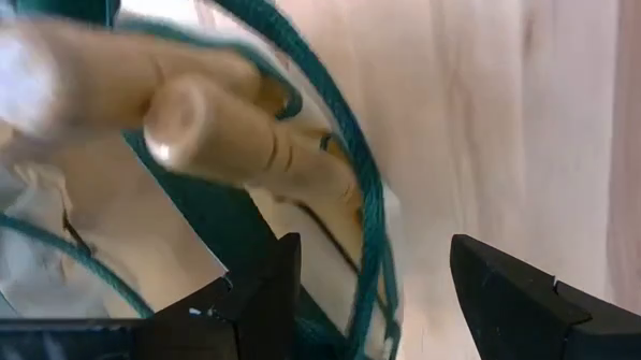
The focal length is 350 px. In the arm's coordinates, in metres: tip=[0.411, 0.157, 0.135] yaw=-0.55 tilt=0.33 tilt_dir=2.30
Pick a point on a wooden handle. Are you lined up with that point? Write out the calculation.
Wooden handle: pixel (216, 139)
Where the gripper would land: (422, 179)
Error right in the image ≈ -0.021 m
Error up in the image ≈ 0.041 m
Image right, in the arm's axes = (cos(yaw), sin(yaw)) = (cos(-0.55), sin(-0.55)) = (0.853, -0.523)
Image up, in the arm's axes = (-sin(yaw), cos(yaw)) = (0.523, 0.853)
Move = error right × image right + error up × image up = -0.021 × (0.853, -0.523) + 0.041 × (0.523, 0.853) = (0.004, 0.046) m
Goal = tip + move = (0.411, 0.157) + (0.004, 0.046) = (0.415, 0.203) m
Distance to move = √(0.004² + 0.046²) = 0.046 m
Lined up (within 0.02 m)? 0.046 ≥ 0.02, so no
